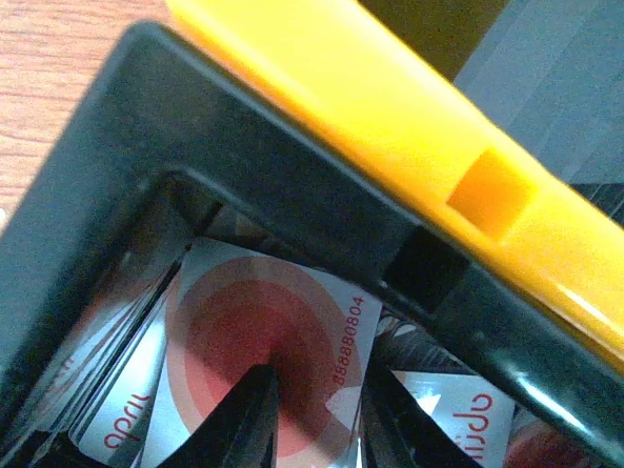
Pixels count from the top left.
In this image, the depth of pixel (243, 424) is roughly 0.07 metres.
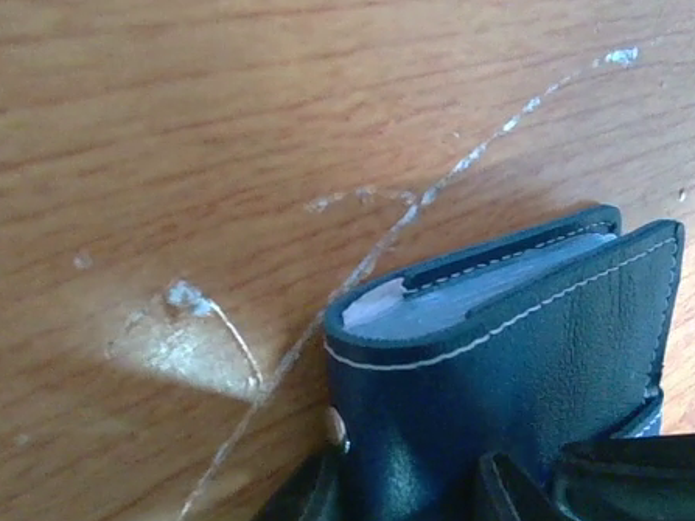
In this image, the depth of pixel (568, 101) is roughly 0.11 metres.
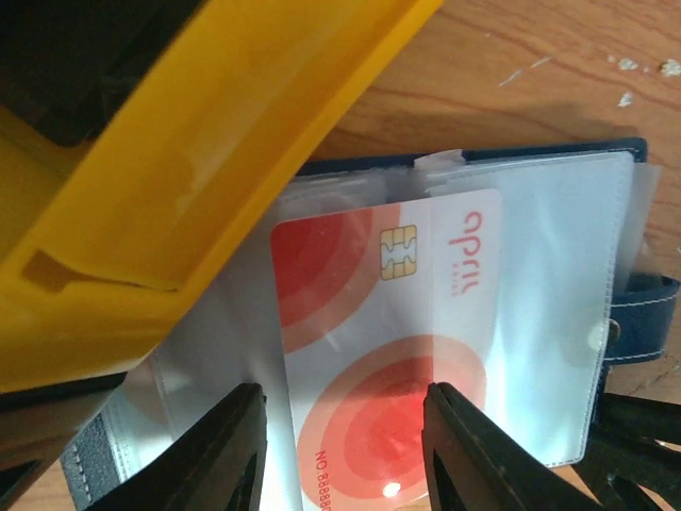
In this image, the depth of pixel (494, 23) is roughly 0.10 metres.
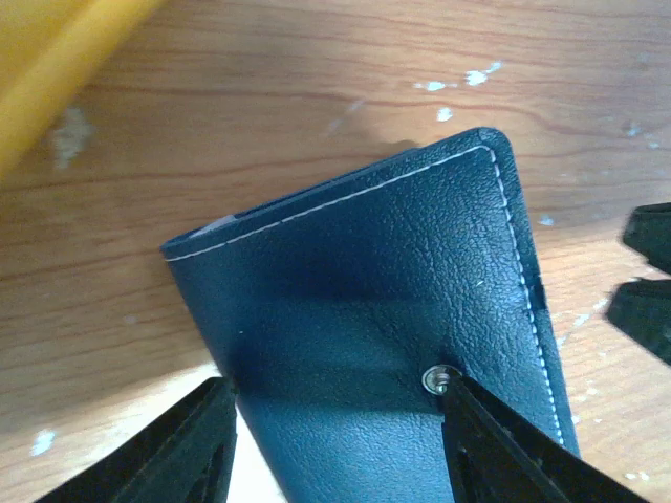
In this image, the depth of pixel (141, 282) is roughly 0.10 metres.
